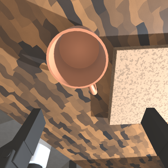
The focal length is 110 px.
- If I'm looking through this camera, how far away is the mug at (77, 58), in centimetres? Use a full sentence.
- In this image, the depth of the mug at (77, 58) is roughly 21.4cm.
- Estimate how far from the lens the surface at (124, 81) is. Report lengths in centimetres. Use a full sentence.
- Measured from the camera, the surface at (124, 81) is 21.9cm away.
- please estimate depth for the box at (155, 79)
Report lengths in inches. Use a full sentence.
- The range from the camera to the box at (155, 79) is 8.5in.
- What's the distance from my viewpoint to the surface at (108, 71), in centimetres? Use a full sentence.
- The depth of the surface at (108, 71) is 23.4cm.
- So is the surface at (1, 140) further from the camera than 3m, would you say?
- No
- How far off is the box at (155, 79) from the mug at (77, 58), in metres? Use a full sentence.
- The segment joining the mug at (77, 58) and the box at (155, 79) has a length of 0.164m.
